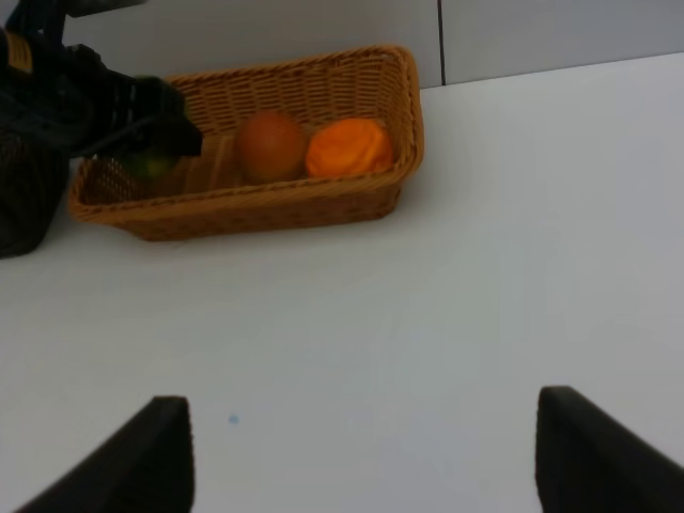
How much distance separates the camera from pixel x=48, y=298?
Pixel x=48, y=298 has a depth from the camera of 54.0 cm.
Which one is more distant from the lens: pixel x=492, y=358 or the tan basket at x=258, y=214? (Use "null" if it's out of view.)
Depth comparison of pixel x=492, y=358 and the tan basket at x=258, y=214: the farther is the tan basket at x=258, y=214.
